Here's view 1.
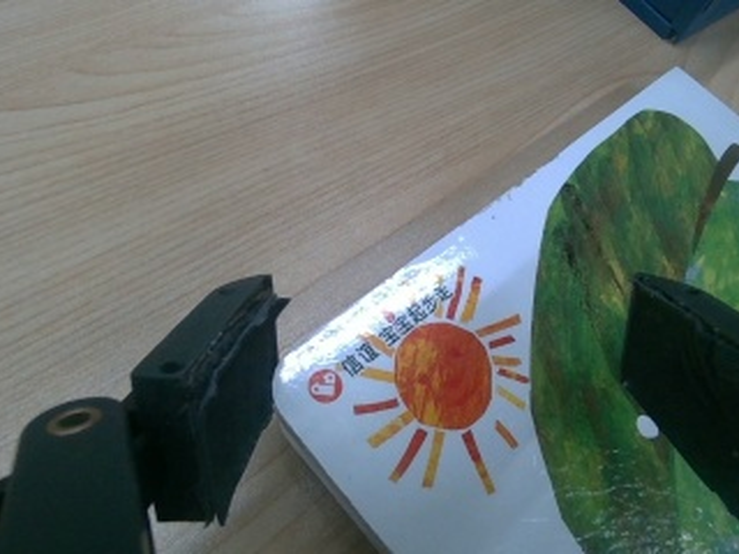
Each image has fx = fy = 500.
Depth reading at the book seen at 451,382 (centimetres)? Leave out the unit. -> 12.4
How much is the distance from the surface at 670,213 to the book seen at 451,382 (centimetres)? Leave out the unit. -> 9.2
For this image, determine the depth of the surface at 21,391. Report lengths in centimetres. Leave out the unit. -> 12.2
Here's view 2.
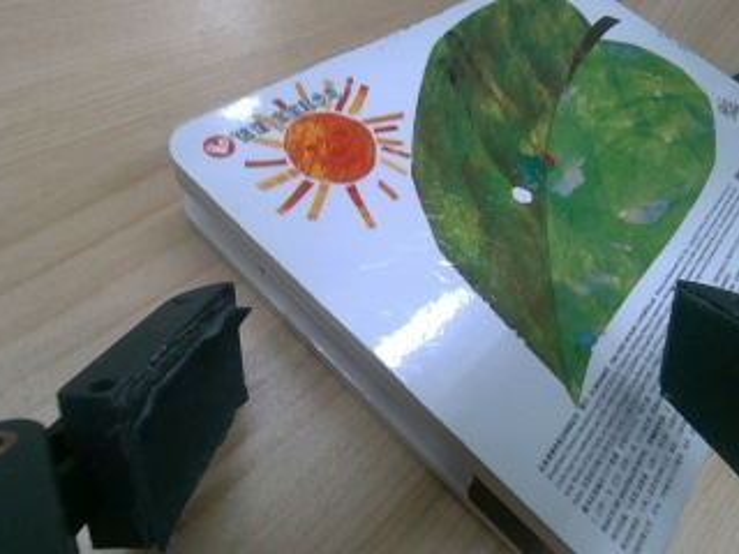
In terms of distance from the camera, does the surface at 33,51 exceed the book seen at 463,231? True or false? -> true
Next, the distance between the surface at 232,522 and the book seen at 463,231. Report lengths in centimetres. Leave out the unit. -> 7.5
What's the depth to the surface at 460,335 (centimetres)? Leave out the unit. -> 9.1
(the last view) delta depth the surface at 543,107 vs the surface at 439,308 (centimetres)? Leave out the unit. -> 4.5
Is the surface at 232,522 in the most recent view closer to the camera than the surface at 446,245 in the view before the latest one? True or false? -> true
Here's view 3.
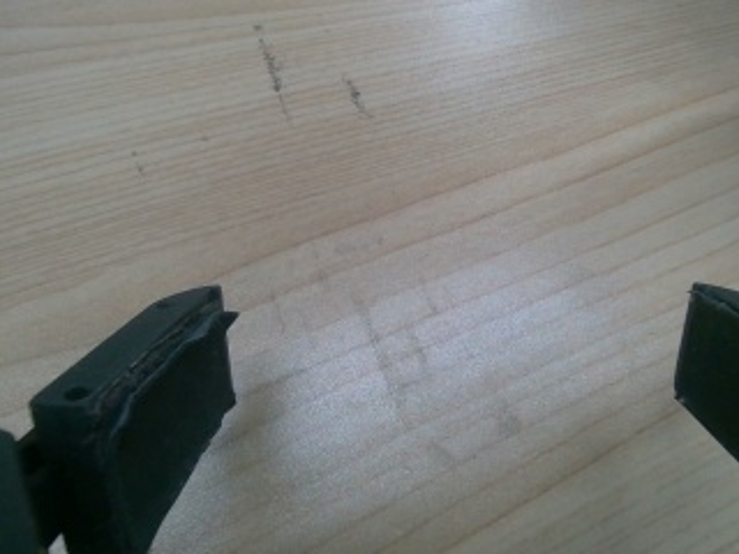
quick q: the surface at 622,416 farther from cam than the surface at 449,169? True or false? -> false
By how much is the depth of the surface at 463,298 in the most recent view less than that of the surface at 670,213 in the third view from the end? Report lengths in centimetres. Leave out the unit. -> 2.9
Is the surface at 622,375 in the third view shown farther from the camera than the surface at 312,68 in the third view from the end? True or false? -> false
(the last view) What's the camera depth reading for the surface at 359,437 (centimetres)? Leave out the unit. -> 11.0
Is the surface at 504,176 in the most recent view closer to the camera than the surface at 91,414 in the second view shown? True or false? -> false
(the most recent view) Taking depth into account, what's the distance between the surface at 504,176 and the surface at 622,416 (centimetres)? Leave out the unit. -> 6.9
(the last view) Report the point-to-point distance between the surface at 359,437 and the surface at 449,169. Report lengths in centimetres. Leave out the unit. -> 7.6
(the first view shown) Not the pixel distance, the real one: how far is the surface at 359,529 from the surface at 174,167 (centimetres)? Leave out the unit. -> 11.3
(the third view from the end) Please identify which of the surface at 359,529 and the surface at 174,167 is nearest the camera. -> surface at 359,529
